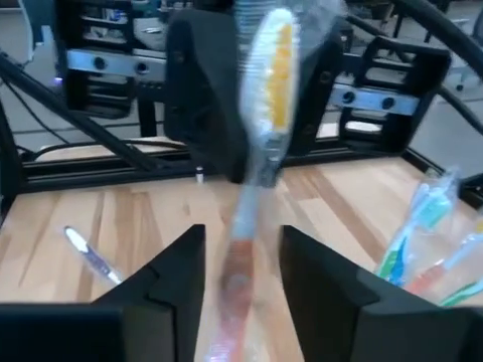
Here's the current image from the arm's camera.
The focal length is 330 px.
The horizontal and vertical correction to target the toothbrush located at (467, 293) is 7.2 inches to the right and 4.3 inches down.
Along the tool axis, the toothbrush located at (467, 293) sits beyond the tool tip by 4.1 inches.
